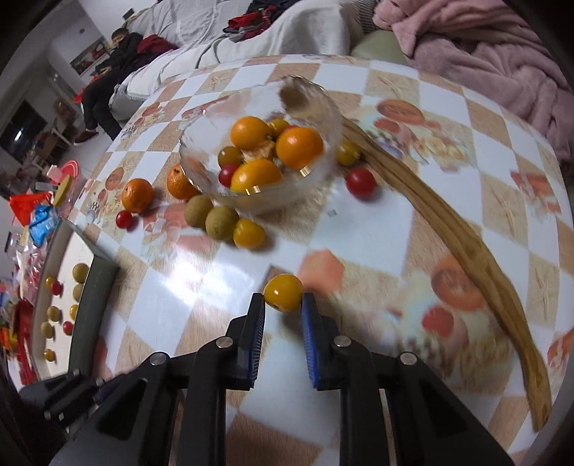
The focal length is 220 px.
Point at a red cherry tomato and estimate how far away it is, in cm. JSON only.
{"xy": [359, 181], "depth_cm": 14.2}
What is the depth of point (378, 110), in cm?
18.2
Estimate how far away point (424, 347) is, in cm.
10.9
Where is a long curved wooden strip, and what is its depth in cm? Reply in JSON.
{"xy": [467, 246], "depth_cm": 11.3}
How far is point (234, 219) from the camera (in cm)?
15.2
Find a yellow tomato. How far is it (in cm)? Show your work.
Pixel: (283, 290)
Endpoints: (265, 286), (301, 297)
Size in pixels = sqrt((301 - 265)^2 + (297 - 286)^2) = 38 px
True size ≈ 2.1 cm
Depth = focal length * true size / size in pixels = 220 * 2.1 / 38 = 12.2 cm
